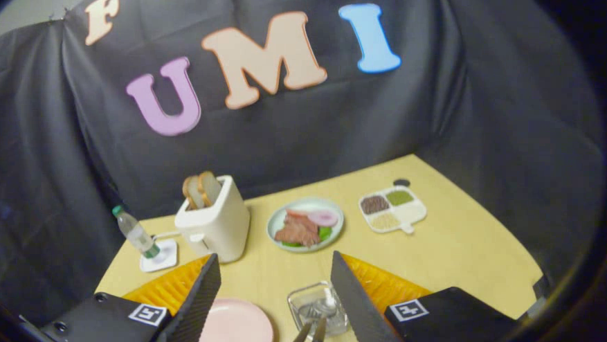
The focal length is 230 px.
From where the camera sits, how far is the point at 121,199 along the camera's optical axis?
836mm

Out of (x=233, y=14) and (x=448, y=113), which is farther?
(x=448, y=113)

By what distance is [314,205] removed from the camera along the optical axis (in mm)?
635

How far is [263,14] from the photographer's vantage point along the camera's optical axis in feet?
1.857

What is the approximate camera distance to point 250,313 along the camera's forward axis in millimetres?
349

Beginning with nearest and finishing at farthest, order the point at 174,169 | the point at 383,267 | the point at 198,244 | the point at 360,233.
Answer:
the point at 383,267 < the point at 198,244 < the point at 360,233 < the point at 174,169

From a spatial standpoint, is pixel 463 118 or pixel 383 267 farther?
pixel 463 118

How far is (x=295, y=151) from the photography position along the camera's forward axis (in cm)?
80.8

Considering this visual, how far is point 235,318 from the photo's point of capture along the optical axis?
0.343m

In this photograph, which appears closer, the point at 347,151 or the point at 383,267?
the point at 383,267

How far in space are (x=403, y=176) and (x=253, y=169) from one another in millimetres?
534

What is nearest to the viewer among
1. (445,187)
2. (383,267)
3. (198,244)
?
(383,267)

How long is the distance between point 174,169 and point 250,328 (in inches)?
28.58

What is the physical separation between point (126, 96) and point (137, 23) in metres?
0.355

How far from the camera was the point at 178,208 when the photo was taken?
879 mm

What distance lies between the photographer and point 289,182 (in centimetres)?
86.6

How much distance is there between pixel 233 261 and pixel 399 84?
82.3cm

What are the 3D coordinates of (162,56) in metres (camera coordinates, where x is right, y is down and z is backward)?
(-0.485, -0.470, -0.588)

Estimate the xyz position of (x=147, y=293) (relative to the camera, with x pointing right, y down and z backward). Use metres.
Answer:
(-0.071, 0.068, -0.073)

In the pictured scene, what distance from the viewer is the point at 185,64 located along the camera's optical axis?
0.617 metres

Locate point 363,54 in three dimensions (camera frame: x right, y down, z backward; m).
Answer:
(0.213, -0.449, -0.657)

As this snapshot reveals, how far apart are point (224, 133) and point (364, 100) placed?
0.507 m

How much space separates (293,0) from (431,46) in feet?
1.698
